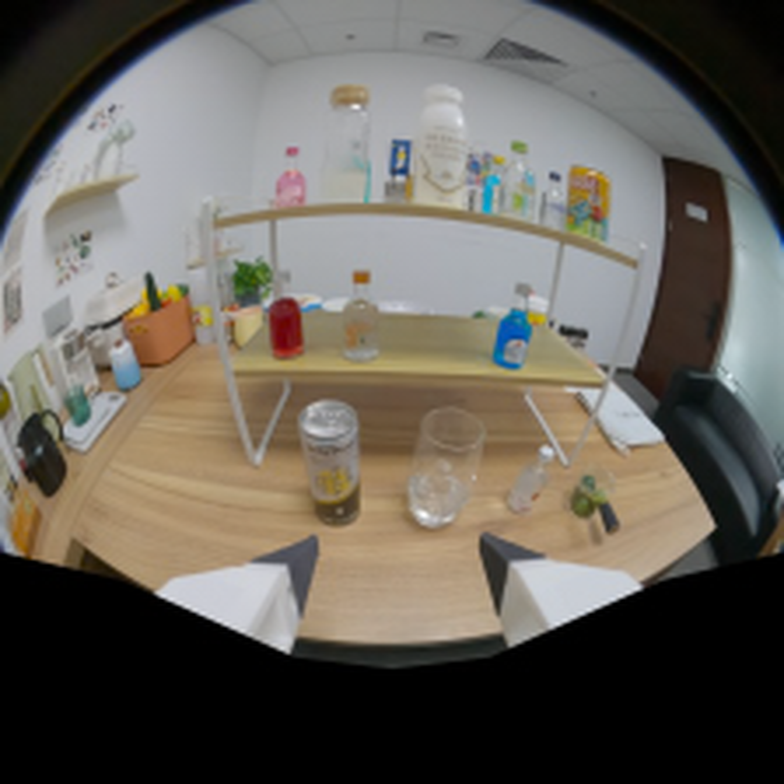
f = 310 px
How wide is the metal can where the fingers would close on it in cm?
5.0 cm

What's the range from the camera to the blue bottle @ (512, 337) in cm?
32.0 cm

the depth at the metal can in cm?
27.1 cm

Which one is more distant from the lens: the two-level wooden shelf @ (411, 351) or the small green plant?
The small green plant

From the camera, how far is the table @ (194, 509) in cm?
31.9 cm

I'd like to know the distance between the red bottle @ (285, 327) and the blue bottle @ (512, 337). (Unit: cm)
25.1 cm

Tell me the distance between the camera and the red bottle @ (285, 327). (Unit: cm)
31.3 cm

